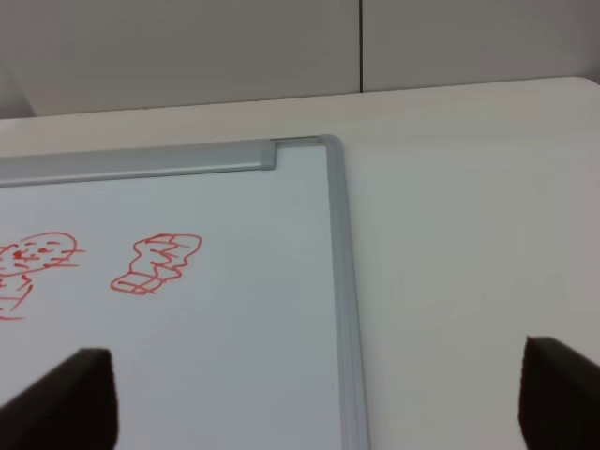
<question>distance camera the doodle at <155, 264>
Roughly is fine.</question>
<answer>50 cm.</answer>
<question>Give the 3D distance separating point <292, 178> and point <473, 328>. Roughly is fine.</question>
<answer>23 cm.</answer>
<question>Can you estimate how far the doodle at <155, 264> is from point <153, 301>? Roughly is fine.</question>
<answer>4 cm.</answer>
<question>What is the distance between the camera and point <153, 301>? Roughly is fine.</question>
<answer>47 cm.</answer>
